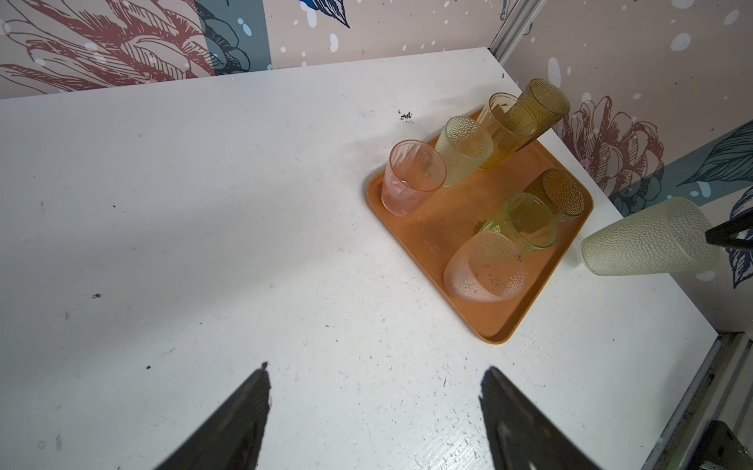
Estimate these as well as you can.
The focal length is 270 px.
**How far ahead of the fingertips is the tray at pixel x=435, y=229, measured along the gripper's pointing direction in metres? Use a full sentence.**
The approach-axis offset between the TCP and the tray is 0.283m.

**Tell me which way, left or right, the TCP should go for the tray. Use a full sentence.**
From the hand's current position, the tray is to the right.

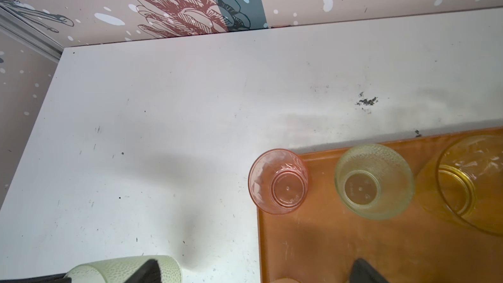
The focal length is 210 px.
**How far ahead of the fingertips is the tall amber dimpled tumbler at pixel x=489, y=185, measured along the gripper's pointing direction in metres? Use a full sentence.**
The approach-axis offset between the TCP and the tall amber dimpled tumbler at pixel x=489, y=185 is 0.143m.

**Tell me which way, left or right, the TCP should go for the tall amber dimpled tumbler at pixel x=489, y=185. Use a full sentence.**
From the hand's current position, the tall amber dimpled tumbler at pixel x=489, y=185 is to the right.

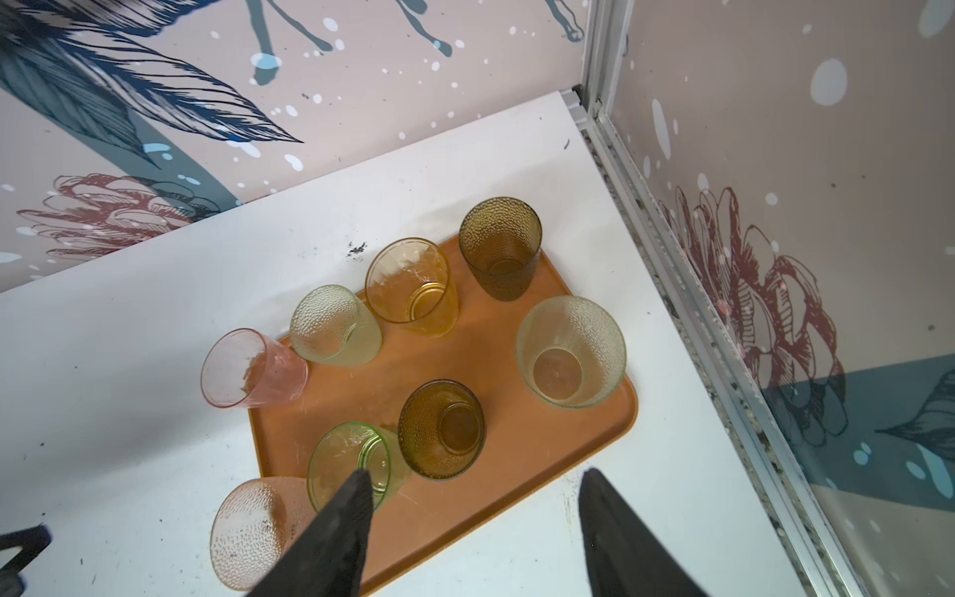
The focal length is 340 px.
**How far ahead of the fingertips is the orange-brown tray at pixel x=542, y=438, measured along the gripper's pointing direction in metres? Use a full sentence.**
The approach-axis offset between the TCP and the orange-brown tray is 0.174m.

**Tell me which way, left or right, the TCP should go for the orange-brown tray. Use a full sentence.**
From the hand's current position, the orange-brown tray is to the right.

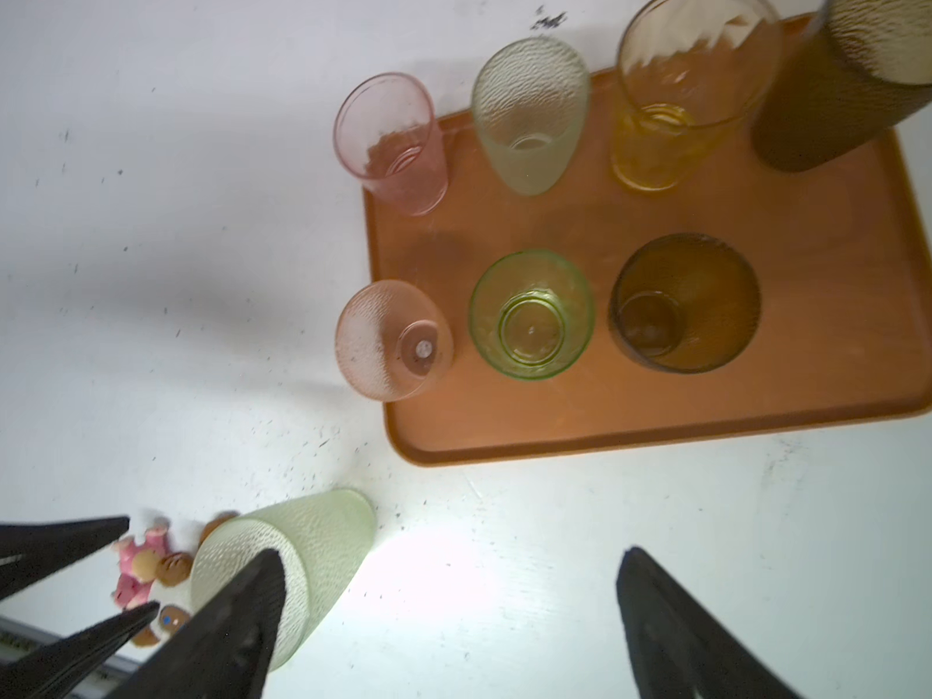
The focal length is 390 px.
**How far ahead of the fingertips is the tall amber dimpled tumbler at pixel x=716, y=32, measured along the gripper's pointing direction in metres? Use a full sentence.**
The approach-axis offset between the TCP and the tall amber dimpled tumbler at pixel x=716, y=32 is 0.221m.

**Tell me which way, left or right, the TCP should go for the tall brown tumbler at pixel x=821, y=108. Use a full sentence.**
From the hand's current position, the tall brown tumbler at pixel x=821, y=108 is to the right.

